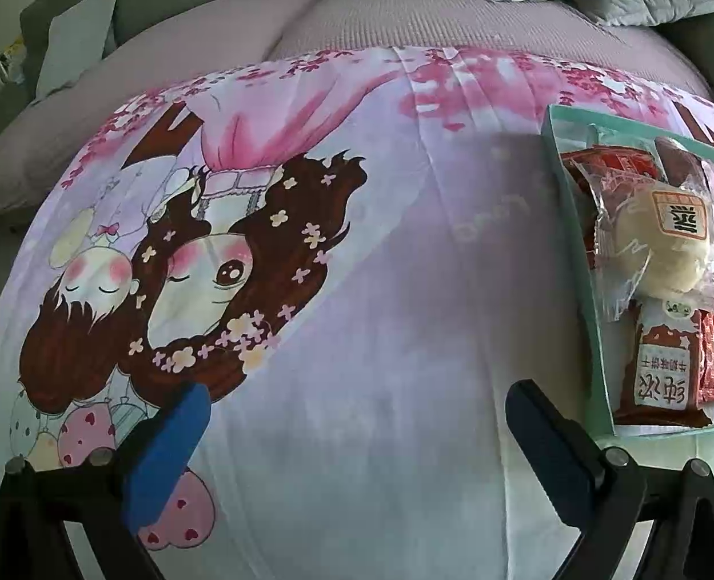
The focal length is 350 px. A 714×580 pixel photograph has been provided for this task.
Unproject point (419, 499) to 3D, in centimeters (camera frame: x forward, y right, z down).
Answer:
(14.1, 2.9, 9.8)

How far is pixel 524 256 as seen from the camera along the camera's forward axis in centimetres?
19.0

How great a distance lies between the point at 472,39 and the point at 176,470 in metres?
0.480

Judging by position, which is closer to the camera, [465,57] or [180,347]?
[180,347]

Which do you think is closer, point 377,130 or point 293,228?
point 293,228

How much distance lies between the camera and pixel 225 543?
0.456 ft

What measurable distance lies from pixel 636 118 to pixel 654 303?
23.4 centimetres

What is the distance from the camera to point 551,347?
163 millimetres

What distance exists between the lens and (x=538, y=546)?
0.116m

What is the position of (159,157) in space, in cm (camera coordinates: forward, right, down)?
(27.9, -18.8, -12.5)

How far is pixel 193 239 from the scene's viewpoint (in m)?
0.237

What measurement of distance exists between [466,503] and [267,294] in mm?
159

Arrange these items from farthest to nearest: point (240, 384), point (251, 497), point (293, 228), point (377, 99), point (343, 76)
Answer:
point (343, 76) > point (377, 99) > point (293, 228) > point (240, 384) > point (251, 497)

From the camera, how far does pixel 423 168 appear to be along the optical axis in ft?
0.762

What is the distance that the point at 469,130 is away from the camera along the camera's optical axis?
24.6 cm

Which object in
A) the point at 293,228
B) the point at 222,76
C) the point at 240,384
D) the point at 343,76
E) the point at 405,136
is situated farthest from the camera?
the point at 222,76

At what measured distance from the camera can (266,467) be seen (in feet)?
0.520

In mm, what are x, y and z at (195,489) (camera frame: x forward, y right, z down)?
(154, -87, 109)

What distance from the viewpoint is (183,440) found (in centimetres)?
8.6

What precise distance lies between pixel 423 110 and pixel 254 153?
146mm

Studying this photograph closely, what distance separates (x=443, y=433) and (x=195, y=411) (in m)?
0.113

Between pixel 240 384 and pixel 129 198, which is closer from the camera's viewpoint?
pixel 240 384

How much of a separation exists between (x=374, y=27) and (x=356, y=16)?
0.186ft
